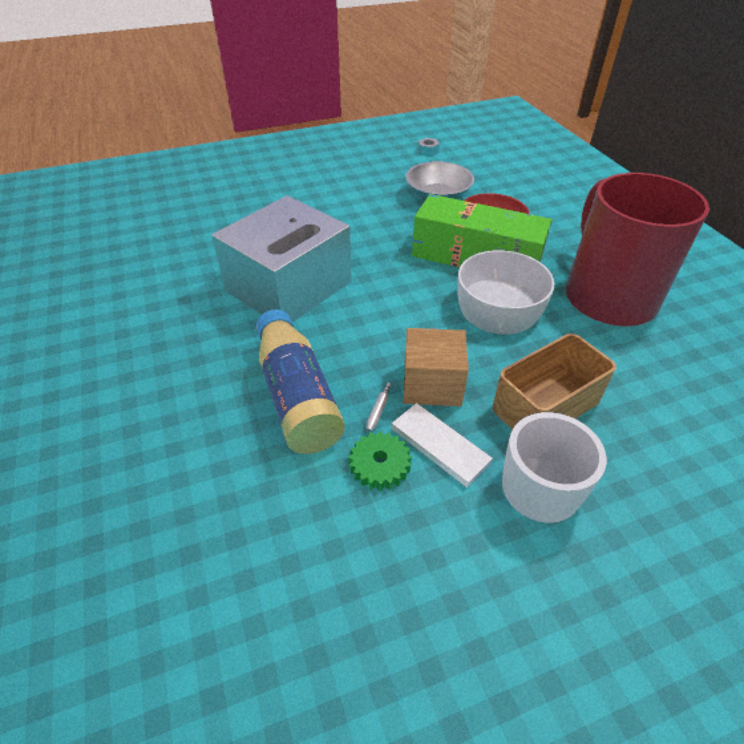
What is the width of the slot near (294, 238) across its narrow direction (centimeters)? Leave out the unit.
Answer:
1.9
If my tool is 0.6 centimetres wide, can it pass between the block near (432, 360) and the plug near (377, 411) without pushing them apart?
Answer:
Yep.
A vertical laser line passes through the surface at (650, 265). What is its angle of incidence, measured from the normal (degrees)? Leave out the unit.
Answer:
90
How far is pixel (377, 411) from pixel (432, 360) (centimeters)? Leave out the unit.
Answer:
5.8
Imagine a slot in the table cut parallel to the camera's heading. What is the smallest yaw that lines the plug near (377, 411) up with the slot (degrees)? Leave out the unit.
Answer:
19
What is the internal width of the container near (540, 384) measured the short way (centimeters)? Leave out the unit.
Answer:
4.3
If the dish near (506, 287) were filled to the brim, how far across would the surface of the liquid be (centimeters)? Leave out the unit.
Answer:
8.2
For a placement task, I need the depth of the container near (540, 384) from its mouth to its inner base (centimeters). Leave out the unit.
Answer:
3.8
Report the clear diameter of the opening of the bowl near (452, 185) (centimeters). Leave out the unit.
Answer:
7.5
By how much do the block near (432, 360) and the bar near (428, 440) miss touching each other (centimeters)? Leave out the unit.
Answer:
0.5
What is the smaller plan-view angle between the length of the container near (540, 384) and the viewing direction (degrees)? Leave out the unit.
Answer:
56
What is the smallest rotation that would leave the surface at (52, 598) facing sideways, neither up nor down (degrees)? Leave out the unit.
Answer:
90
